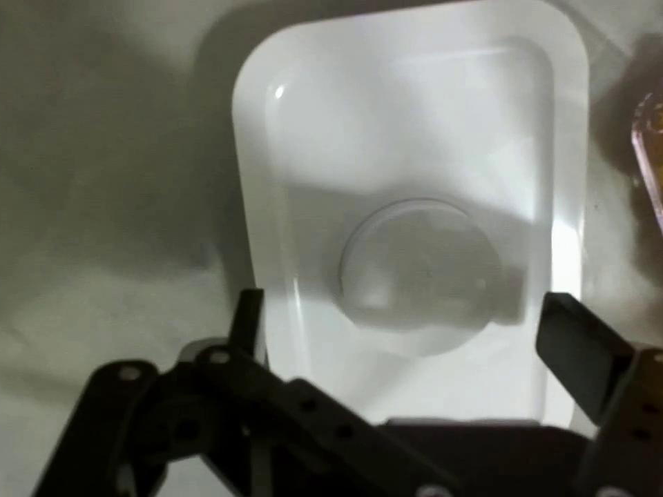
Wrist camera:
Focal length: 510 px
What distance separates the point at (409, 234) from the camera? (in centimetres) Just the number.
15.8

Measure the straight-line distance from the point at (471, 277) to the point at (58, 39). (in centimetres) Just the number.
16.1

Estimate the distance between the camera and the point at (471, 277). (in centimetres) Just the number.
16.2

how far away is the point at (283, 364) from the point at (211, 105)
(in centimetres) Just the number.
9.5

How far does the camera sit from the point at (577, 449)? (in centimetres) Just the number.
9.1

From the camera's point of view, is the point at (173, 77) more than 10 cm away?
yep

